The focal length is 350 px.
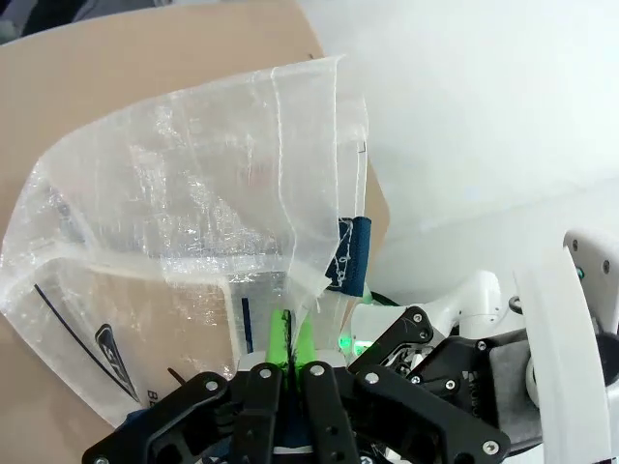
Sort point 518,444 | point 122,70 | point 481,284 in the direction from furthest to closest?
point 481,284
point 122,70
point 518,444

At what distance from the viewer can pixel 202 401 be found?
0.297 feet

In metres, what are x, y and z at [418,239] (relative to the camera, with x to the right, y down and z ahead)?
(0.549, 0.011, 1.707)

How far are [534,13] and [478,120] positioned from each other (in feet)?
1.618

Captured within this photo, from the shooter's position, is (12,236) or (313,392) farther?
(12,236)

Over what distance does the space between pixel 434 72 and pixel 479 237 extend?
31.31 inches

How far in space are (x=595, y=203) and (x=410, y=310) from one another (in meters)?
1.575

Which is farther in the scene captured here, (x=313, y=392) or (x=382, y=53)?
(x=382, y=53)

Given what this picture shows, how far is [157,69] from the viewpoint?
362 mm

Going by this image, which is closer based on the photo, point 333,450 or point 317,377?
point 333,450

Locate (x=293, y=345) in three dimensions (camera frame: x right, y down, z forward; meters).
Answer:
(-0.006, 0.040, 0.126)

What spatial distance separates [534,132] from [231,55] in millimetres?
1216

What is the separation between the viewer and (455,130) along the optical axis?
126.5 cm

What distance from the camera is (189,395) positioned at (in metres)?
0.092

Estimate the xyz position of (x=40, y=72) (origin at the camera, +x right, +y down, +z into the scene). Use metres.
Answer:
(-0.262, -0.160, 0.241)

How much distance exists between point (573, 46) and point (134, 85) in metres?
1.360

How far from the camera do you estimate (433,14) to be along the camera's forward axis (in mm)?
994

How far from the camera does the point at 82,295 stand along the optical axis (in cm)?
26.1

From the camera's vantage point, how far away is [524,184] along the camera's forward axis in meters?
1.311

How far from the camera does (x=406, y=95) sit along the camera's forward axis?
1243 millimetres

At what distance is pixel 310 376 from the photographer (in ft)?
0.333

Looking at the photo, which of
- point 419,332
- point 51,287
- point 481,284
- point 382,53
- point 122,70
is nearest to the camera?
point 419,332

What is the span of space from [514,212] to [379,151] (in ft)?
2.263
